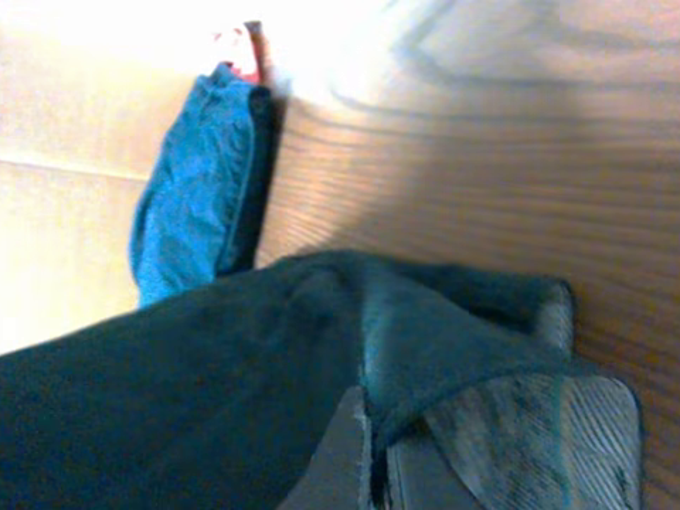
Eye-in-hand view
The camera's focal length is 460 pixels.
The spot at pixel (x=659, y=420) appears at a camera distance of 129mm.
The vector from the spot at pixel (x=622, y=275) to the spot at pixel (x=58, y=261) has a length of 944mm.
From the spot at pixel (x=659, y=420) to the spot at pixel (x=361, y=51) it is 278mm.
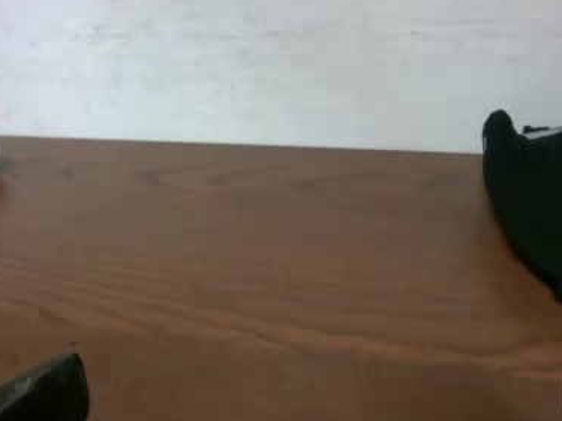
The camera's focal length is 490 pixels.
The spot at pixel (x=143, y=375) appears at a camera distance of 327mm.
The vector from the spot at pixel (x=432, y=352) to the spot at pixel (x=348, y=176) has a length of 277mm.
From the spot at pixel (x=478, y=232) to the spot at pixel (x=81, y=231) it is 383mm.
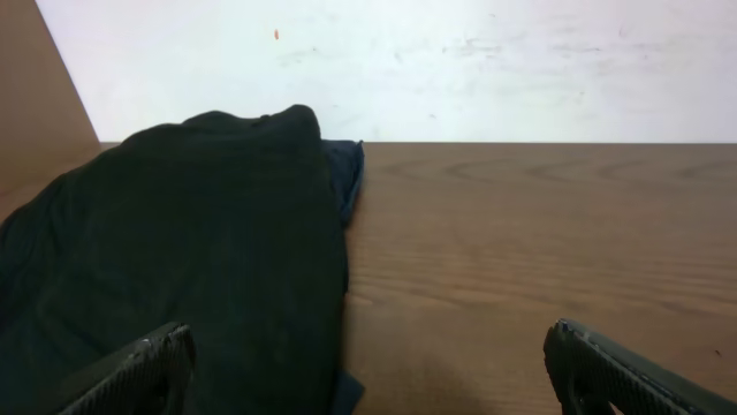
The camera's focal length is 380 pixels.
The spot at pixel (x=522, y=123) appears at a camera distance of 582mm.
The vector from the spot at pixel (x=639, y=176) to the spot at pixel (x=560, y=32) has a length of 223mm.
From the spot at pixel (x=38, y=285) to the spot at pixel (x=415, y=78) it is 490mm.
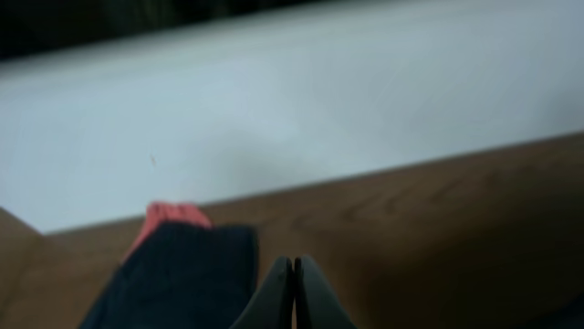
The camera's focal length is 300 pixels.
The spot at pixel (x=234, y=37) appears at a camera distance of 446mm.
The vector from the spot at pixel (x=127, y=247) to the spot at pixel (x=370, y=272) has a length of 525mm.
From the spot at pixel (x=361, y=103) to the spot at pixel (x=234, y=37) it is 257mm.
